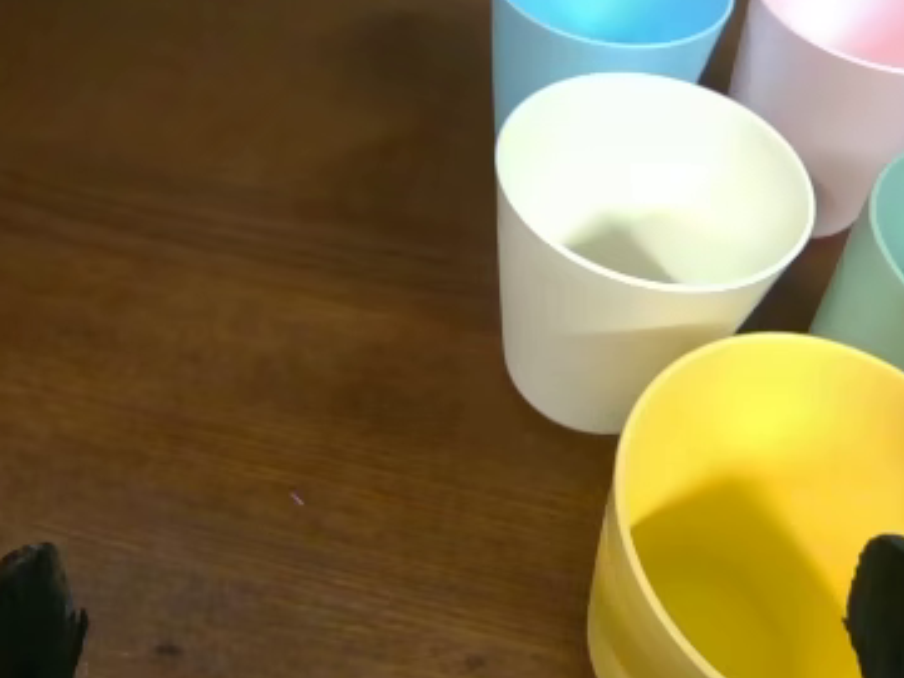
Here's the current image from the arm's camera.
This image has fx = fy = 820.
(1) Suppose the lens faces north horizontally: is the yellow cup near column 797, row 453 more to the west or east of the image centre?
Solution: East.
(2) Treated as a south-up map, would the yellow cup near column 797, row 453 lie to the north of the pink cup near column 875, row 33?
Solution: Yes.
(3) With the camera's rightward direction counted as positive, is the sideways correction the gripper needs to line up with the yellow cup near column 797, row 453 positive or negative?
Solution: Positive.
